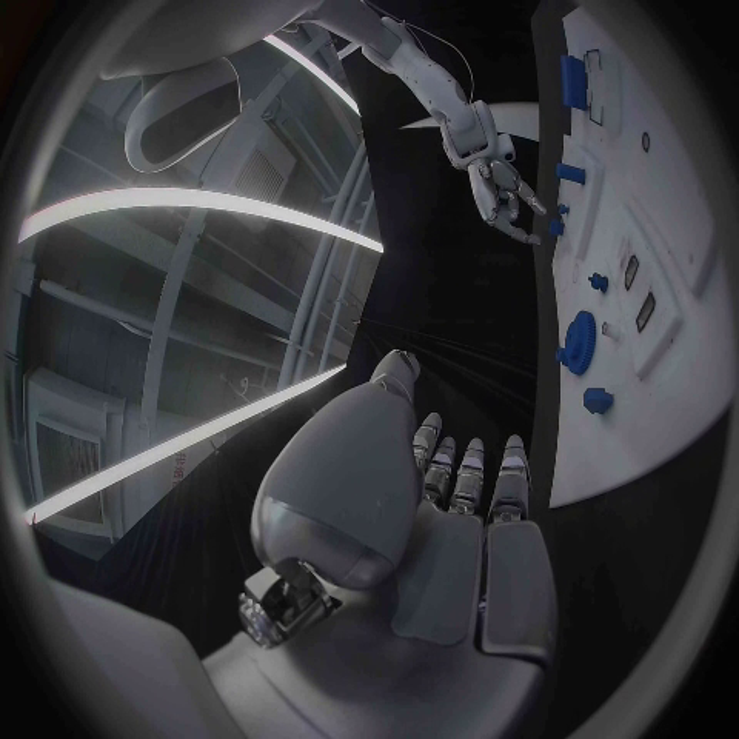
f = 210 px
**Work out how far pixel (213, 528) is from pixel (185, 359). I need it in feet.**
6.4

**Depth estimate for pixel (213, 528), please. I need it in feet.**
1.7

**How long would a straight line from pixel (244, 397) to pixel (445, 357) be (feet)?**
7.2

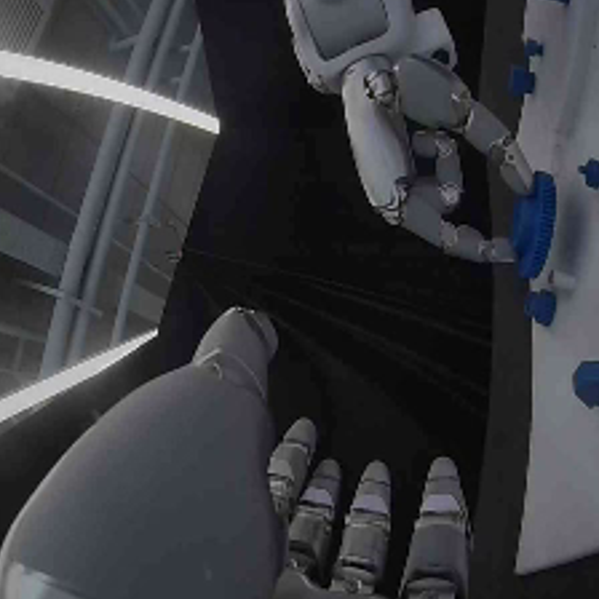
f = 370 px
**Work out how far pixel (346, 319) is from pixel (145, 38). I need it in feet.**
7.7

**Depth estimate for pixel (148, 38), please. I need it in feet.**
7.6

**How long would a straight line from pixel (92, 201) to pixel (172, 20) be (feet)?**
4.4

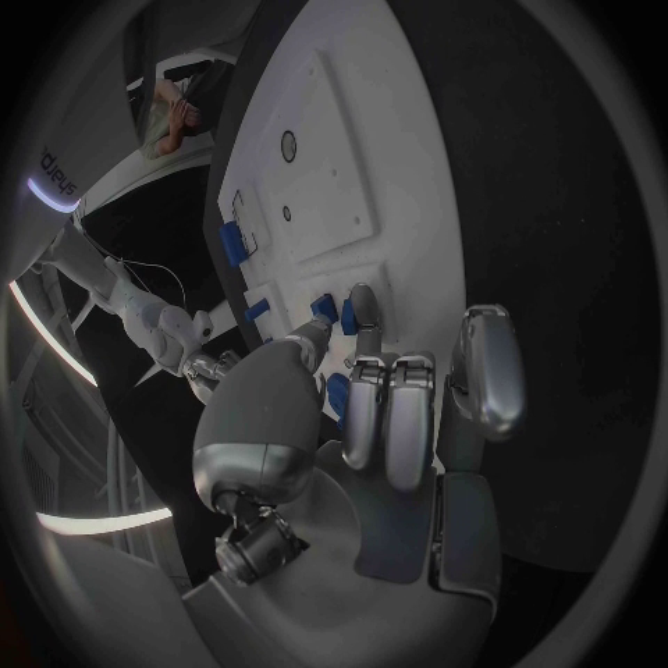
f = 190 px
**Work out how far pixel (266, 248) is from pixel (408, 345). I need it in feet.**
0.7

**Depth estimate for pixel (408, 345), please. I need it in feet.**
0.4

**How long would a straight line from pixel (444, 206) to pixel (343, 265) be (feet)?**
0.3

